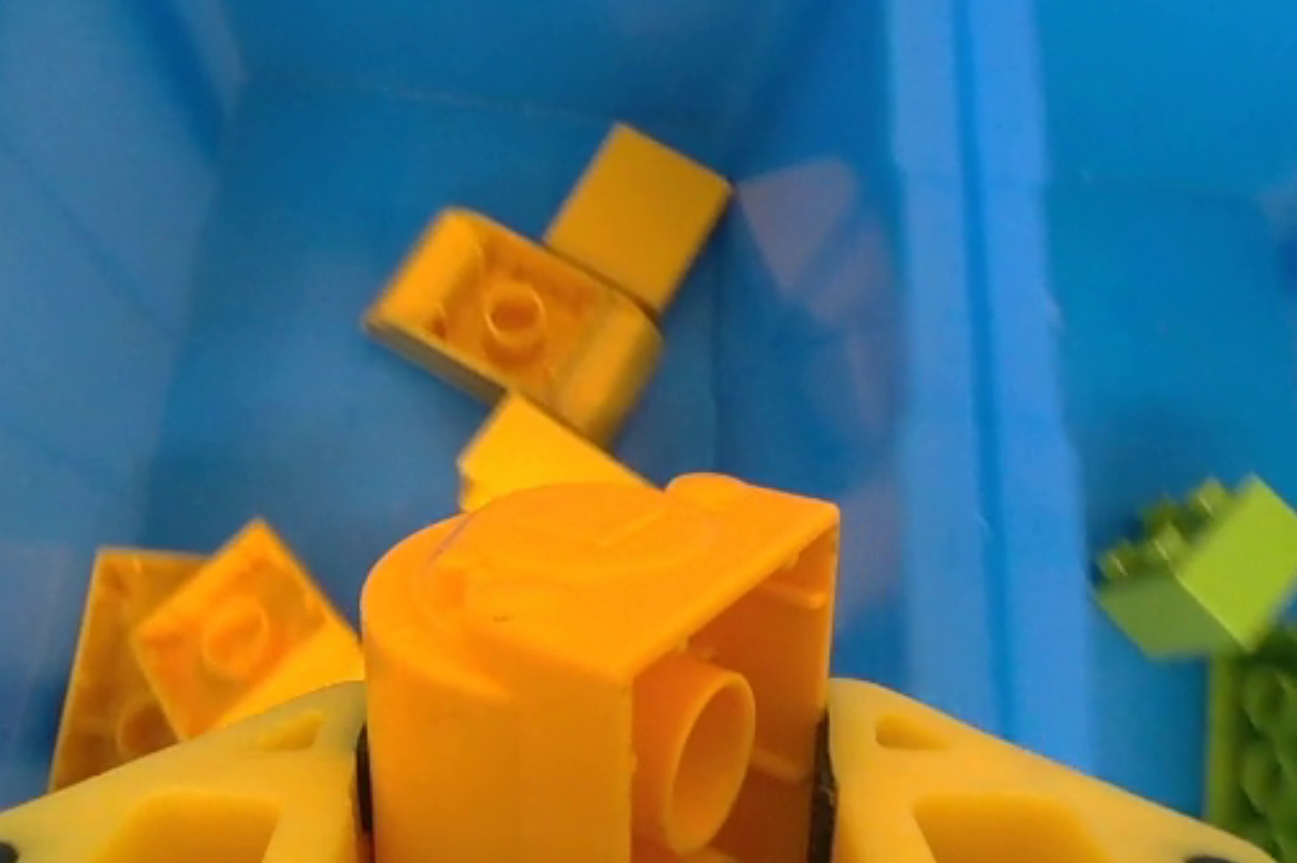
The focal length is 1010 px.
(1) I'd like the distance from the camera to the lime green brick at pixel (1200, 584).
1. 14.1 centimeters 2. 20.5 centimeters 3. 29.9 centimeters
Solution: 2.
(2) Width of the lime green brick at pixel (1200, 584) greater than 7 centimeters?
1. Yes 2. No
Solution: 2.
